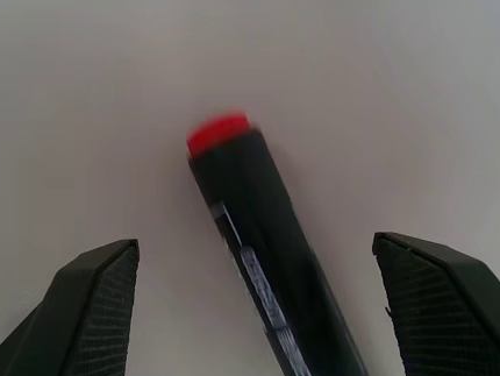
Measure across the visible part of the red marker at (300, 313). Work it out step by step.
Actual size ~ 1.8 cm
Edges: (266, 329), (333, 298)
Size in pixels = sqrt((333 - 266)**2 + (329 - 298)**2) = 74 px
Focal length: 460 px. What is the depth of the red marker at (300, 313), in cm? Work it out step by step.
Distance from the camera = focal length * actual size / size in pixels = 460 * 1.8 / 74 = 11.2 cm
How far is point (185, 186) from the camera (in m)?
0.123
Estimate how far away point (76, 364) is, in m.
0.062
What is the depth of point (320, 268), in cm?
11.3
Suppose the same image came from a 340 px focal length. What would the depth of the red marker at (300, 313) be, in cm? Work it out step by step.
Distance from the camera = focal length * actual size / size in pixels = 340 * 1.8 / 74 = 8.3 cm
